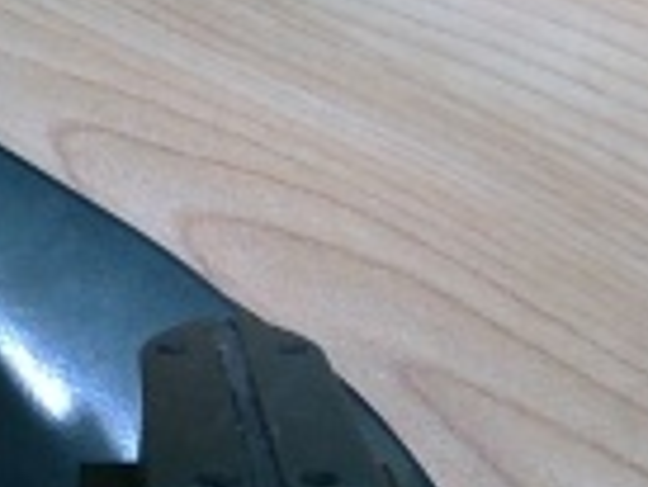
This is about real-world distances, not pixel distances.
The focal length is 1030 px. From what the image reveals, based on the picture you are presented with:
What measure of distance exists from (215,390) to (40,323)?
0.165 ft

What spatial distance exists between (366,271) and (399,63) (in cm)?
4.1

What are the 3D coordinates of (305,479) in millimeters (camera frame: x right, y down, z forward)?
(-1, 16, 69)

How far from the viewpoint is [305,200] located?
0.506 feet

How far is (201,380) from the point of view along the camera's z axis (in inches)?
3.23

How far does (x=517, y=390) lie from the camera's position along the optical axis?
13.6 centimetres

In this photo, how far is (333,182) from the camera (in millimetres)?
156

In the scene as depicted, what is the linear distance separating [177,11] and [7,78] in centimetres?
3.1

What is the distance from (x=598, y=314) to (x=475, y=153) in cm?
3.1

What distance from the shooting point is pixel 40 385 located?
0.376 ft

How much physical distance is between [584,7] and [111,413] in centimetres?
11.1

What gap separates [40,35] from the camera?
0.579ft

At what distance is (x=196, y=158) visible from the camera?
0.523 feet

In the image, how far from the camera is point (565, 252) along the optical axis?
0.488ft

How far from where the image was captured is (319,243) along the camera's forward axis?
149 mm

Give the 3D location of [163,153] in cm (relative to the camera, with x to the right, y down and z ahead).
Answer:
(-2.5, -1.4, 16.0)

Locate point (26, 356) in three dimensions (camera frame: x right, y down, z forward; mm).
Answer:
(-36, 14, 120)

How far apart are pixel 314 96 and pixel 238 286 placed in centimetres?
3.7
